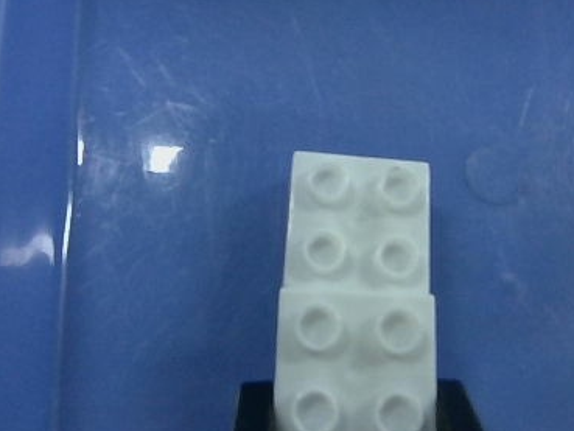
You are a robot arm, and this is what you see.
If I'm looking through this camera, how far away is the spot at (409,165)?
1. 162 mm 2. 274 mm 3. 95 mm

1. 162 mm

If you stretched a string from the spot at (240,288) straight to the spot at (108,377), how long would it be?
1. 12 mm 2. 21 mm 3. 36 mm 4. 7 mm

3. 36 mm

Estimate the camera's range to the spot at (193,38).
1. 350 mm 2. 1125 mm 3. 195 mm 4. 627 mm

3. 195 mm

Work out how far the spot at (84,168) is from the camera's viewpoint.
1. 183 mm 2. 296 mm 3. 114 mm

1. 183 mm

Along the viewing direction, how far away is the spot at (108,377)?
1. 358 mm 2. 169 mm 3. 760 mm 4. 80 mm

2. 169 mm

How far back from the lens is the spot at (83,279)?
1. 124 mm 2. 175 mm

2. 175 mm

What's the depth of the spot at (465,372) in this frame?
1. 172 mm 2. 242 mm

1. 172 mm

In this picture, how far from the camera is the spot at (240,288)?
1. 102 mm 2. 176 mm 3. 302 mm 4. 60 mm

2. 176 mm

